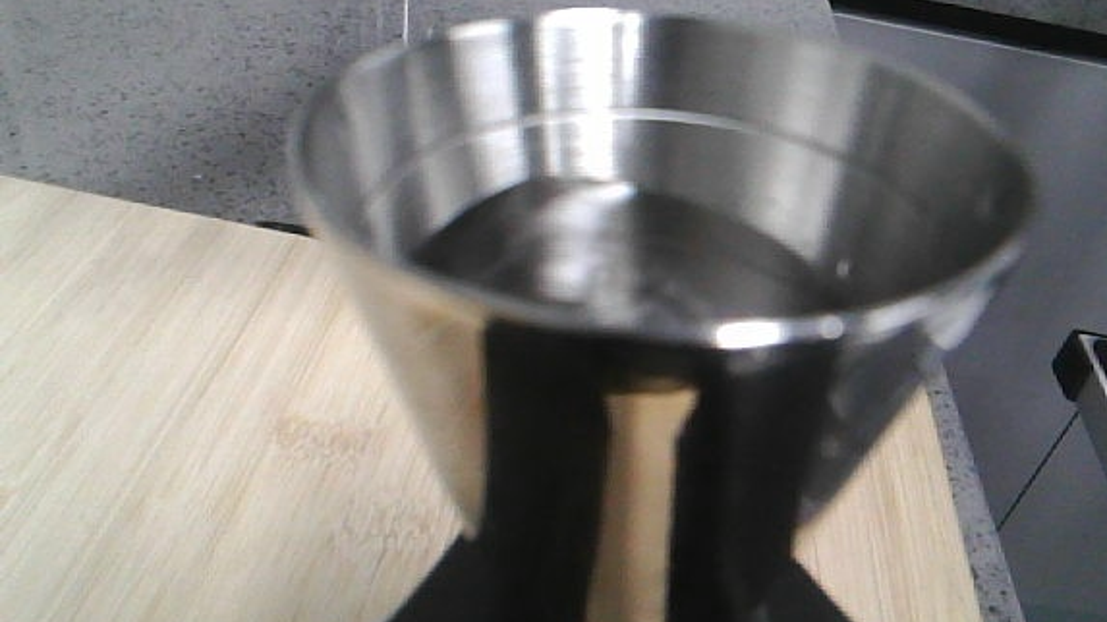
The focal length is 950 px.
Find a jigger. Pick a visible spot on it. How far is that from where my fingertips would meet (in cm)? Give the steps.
Where the fingertips would meet: at (616, 537), depth ≈ 11.6 cm
Jigger: at (659, 257), depth ≈ 11.4 cm
Forward = object depth - fingertip depth = 11.4 - 11.6 = -0.2 cm
Right of the fingertips ≈ 0.5 cm
Down from the fingertips ≈ -3.4 cm
Total distance = sqrt(forward^2 + right^2 + down^2) = sqrt((-0.2)^2 + 0.5^2 + (-3.4)^2) = 3.4 cm
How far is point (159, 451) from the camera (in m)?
0.20
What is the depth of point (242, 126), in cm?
34.1
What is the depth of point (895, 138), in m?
0.10
